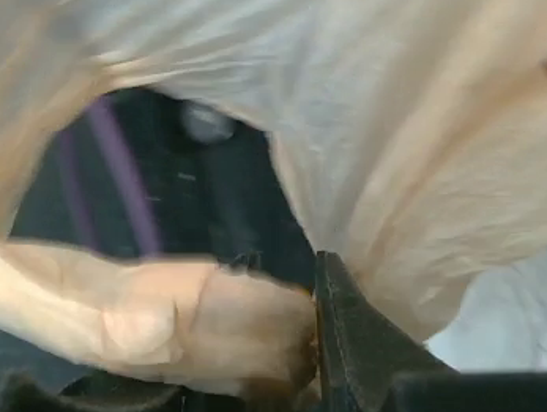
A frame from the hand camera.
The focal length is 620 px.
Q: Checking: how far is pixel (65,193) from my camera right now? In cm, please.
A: 40.0 centimeters
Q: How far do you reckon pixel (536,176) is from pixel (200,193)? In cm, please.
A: 19.7 centimeters
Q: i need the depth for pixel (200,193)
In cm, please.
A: 33.3 centimeters
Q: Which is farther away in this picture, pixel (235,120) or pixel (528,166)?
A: Pixel (235,120)
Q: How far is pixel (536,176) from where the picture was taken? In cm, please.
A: 17.1 centimeters
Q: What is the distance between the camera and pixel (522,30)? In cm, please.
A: 18.1 centimeters
